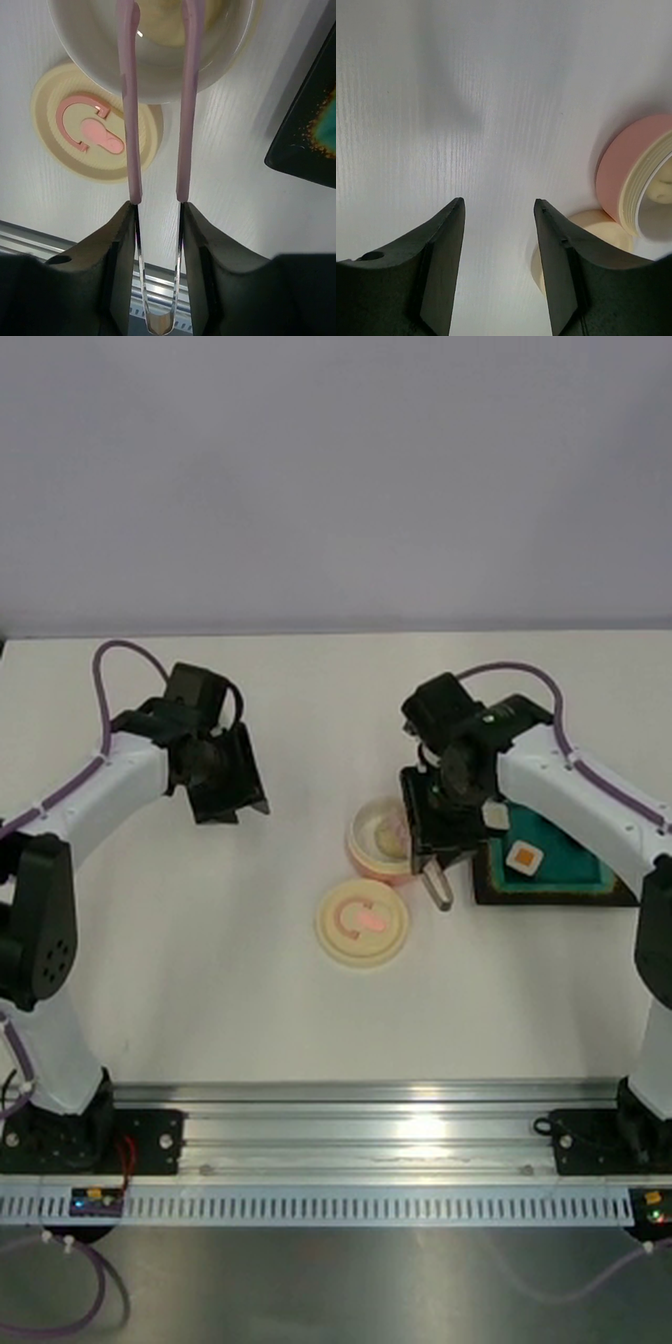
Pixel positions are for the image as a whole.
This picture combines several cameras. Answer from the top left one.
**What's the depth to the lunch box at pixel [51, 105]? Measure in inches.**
9.0 in

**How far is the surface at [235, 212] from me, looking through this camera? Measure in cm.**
28.3 cm

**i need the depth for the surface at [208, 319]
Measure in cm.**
6.5 cm

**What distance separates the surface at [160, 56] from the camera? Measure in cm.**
19.1 cm

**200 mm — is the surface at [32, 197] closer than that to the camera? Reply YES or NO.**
NO

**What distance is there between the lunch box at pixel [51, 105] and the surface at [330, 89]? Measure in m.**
0.210 m

